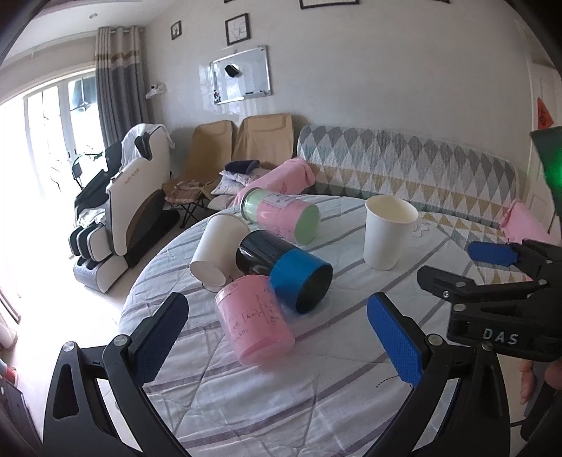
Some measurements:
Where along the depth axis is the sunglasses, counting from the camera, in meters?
not in frame
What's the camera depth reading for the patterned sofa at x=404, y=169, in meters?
1.075
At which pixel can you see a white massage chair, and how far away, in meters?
x=130, y=204, 1.337 m
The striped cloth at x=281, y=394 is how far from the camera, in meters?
0.152
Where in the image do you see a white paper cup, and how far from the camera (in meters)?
x=218, y=251, 0.268 m
